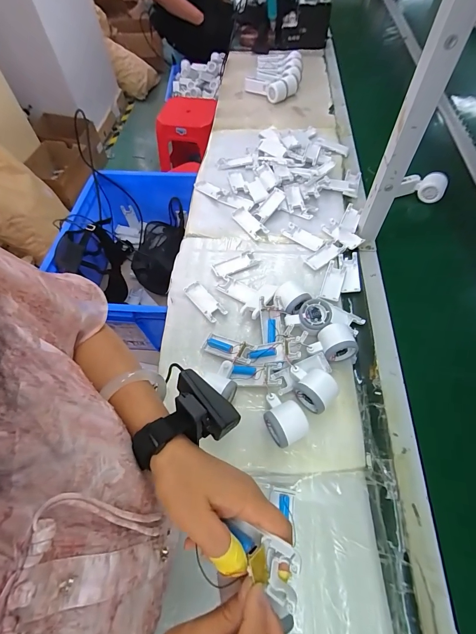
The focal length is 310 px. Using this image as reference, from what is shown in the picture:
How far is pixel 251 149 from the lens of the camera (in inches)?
36.61

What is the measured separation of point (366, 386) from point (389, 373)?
0.052m

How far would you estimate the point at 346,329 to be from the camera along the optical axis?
55.6 cm

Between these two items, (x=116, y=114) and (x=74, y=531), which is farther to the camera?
(x=116, y=114)

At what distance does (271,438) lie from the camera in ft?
1.671

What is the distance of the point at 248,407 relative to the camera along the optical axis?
1.752ft

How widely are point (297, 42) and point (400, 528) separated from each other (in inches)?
66.46

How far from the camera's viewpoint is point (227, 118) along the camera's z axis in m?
1.052

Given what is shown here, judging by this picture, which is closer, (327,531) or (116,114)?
(327,531)

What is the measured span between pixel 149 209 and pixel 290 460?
90.8cm

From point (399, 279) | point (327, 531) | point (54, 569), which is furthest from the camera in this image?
point (399, 279)

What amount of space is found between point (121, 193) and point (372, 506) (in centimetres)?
107.2

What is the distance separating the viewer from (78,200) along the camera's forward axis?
92.7 cm

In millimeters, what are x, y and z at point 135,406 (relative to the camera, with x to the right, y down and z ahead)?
(-98, 85, 298)

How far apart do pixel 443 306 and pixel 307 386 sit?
0.479 m

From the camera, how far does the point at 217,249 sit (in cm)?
73.0

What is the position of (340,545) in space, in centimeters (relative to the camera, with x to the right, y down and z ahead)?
(14.4, 32.1, 44.0)

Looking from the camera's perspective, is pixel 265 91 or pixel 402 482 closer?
pixel 402 482

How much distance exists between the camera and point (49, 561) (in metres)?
0.188

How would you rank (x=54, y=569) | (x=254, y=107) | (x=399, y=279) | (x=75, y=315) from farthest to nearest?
(x=254, y=107)
(x=399, y=279)
(x=75, y=315)
(x=54, y=569)

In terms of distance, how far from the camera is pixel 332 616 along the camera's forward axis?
0.402 meters

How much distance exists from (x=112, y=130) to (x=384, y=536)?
109.08 inches

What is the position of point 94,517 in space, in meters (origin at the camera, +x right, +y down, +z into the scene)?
(-0.101, 0.142, 0.221)
